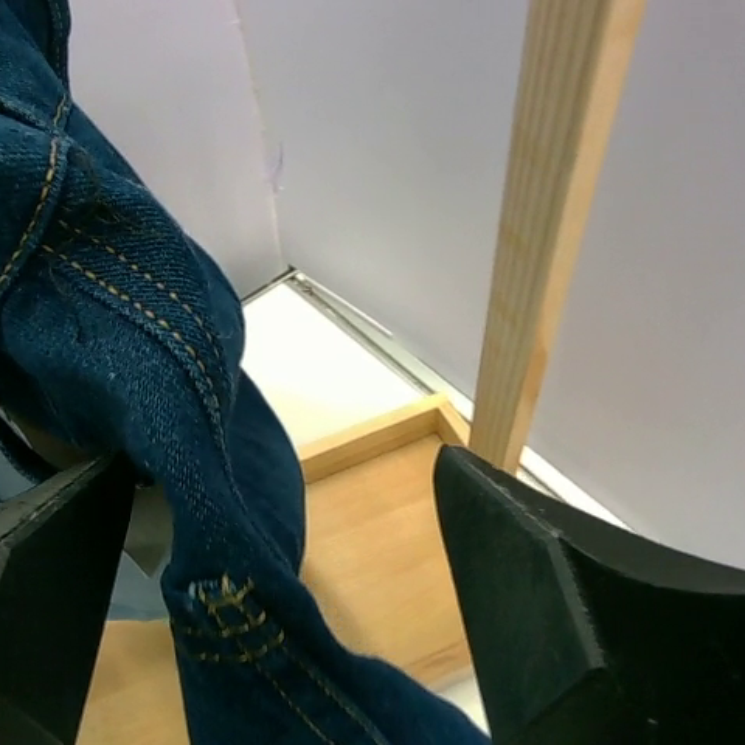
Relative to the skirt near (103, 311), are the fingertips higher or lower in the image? In the image, the fingertips appear lower than the skirt near (103, 311).
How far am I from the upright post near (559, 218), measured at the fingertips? Around 0.200 m, I'd say.
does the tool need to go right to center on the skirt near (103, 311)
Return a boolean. False
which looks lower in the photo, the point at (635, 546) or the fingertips The point at (635, 546) is lower in the photo.
